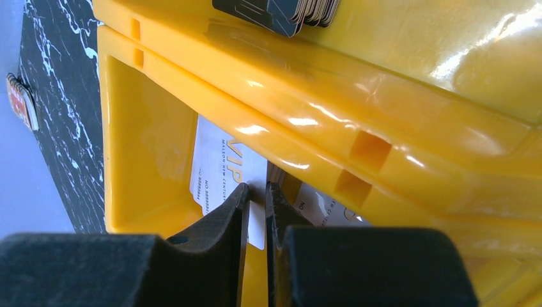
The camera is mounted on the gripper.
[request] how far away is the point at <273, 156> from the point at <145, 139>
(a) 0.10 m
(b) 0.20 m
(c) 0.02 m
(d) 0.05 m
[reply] a
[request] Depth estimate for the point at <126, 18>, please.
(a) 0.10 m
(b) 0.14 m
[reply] a
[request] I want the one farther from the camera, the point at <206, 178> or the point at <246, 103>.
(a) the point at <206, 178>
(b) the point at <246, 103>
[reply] a
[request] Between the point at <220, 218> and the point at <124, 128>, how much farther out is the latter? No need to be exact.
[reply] 0.04 m
